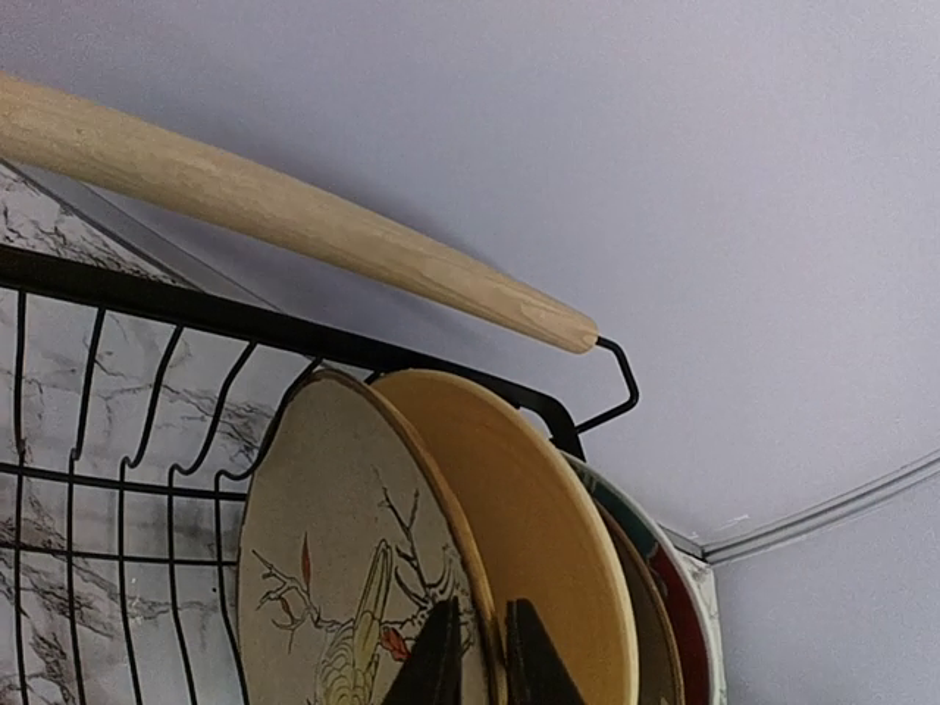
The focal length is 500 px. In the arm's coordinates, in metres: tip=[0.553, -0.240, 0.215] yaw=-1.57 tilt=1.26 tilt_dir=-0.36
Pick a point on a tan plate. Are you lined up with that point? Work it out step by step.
Tan plate: pixel (544, 542)
Where the gripper would land if lowered straight down: (484, 620)
Offset right in the picture ≈ 0.015 m
Offset up in the picture ≈ 0.019 m
Picture right, in the arm's axes = (cos(yaw), sin(yaw)) = (cos(-1.57), sin(-1.57)) = (0.001, -1.000)
Picture up, in the arm's axes = (-sin(yaw), cos(yaw)) = (1.000, 0.001)
Move = offset right × picture right + offset up × picture up = 0.015 × (0.001, -1.000) + 0.019 × (1.000, 0.001) = (0.019, -0.015) m
Goal = tip + move = (0.553, -0.240) + (0.019, -0.015) = (0.572, -0.255) m
Distance to move = √(0.019² + (-0.015)²) = 0.024 m
Lined up (within 0.02 m)? 0.024 ≥ 0.02, so no
